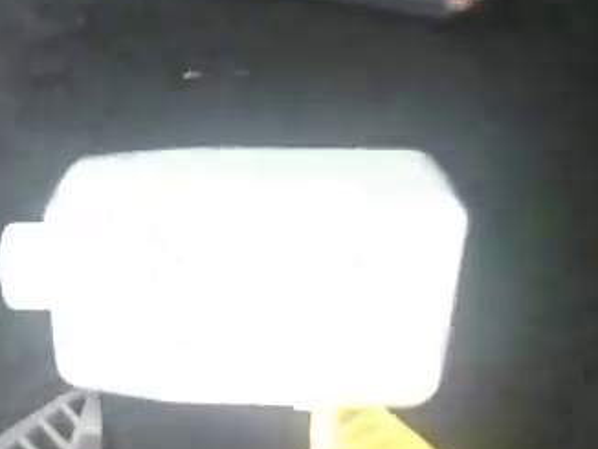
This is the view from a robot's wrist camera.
how far apart the surface at 310,87 and the surface at 230,11
Give it in centimeters. Answer: 1.5 centimeters
In terms of depth, which comes first from the camera: the surface at 362,50 or the surface at 512,339? Answer: the surface at 362,50
Could you estimate how far the surface at 147,57 is from the camera, in centimeters? Answer: 11.3 centimeters
How far back from the lens is the surface at 310,87, in centimeters? Answer: 11.8 centimeters
depth of the surface at 320,338
Give it in centimeters. Answer: 10.8 centimeters
Tell me the distance from the viewpoint to the surface at 230,11. Give it in centimeters. Answer: 11.3 centimeters
Estimate the true distance between the surface at 147,57 and the surface at 512,339. Give it in centimeters. Answer: 7.3 centimeters
